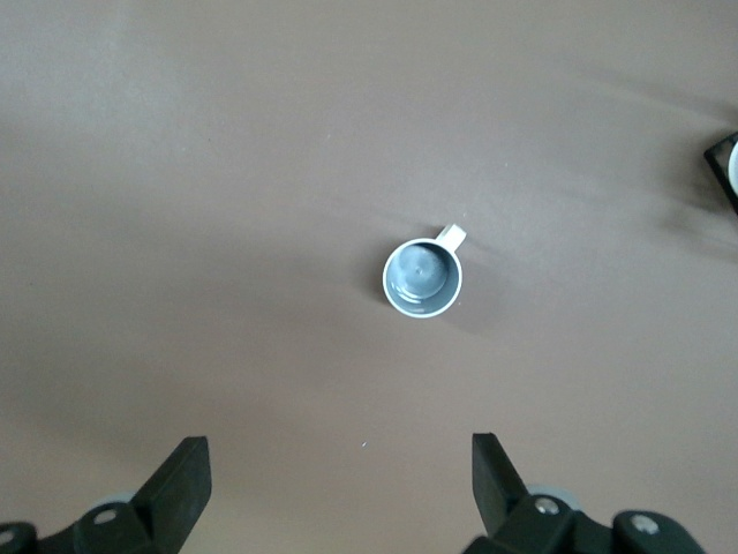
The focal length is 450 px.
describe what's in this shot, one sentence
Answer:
An overhead view of a plain surface with a mug near the middle, two dark gripper fingers at the bottom edge, and part of a dark-framed object cut off at the right edge.
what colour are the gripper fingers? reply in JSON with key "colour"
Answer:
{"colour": "black"}
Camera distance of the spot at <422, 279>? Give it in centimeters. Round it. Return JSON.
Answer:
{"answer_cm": 55}
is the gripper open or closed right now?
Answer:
Open, jaws wide apart
